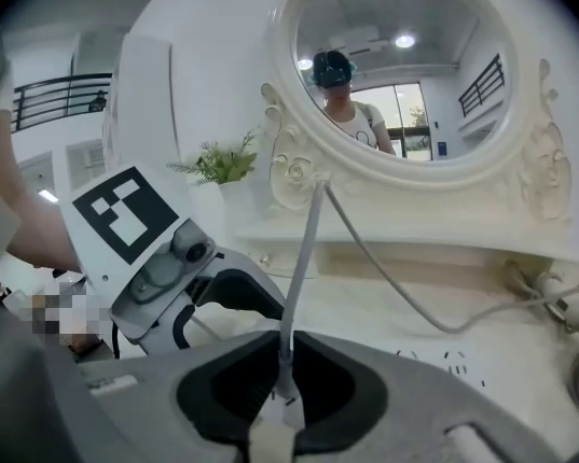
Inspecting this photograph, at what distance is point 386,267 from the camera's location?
272 millimetres

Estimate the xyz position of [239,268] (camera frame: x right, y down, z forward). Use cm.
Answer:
(-5.0, 3.7, 15.7)

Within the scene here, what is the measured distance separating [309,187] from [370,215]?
13.7 centimetres

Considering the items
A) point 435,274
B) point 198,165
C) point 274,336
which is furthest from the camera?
point 198,165

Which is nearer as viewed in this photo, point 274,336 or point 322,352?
point 322,352

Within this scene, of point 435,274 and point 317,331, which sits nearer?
point 317,331

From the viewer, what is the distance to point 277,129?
34.7 cm

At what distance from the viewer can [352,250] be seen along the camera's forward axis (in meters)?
0.315

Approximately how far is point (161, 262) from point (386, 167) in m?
0.330

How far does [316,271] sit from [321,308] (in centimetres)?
8.2

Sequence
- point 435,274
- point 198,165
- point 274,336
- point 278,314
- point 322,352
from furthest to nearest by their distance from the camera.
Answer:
point 198,165, point 435,274, point 278,314, point 274,336, point 322,352

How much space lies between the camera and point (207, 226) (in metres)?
0.670

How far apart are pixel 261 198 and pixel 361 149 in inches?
10.83

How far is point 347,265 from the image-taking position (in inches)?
11.80

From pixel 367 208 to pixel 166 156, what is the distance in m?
0.802

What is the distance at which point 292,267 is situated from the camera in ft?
0.936

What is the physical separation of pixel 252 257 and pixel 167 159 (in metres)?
0.650

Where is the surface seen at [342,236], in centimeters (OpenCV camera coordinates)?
(7.4, 0.6, 22.3)

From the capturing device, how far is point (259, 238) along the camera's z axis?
0.968 feet

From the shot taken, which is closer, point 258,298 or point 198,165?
point 258,298

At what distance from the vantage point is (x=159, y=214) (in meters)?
0.095

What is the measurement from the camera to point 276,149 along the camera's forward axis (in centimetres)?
36.3

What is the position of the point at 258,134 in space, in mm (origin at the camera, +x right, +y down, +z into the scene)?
(-79, -251, 387)
